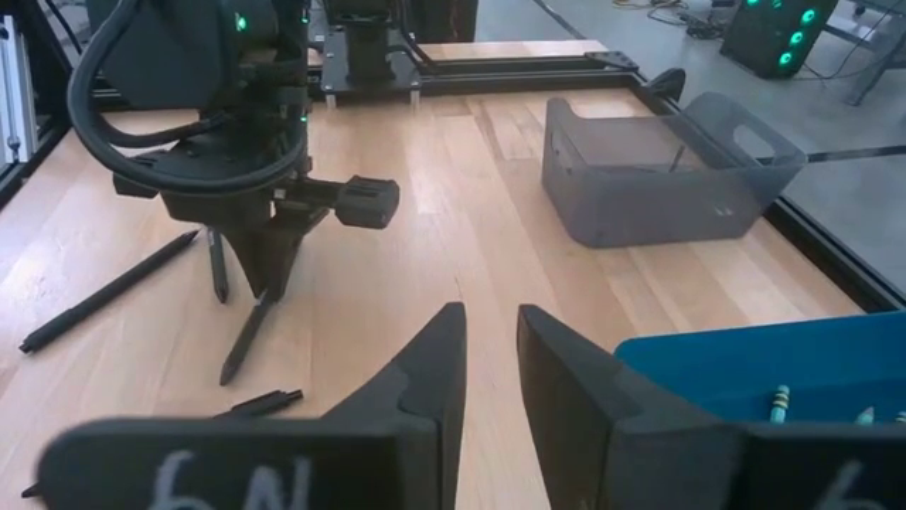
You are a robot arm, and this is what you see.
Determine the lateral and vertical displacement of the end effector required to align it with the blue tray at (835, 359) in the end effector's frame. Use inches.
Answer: Right 9.2 inches; down 4.4 inches
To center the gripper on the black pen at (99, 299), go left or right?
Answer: Left
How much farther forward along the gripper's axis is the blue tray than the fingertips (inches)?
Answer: 6.1 inches
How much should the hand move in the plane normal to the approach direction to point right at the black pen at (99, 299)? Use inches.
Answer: Left 10.8 inches; down 3.8 inches
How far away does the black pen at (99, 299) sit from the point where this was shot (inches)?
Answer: 13.3 inches
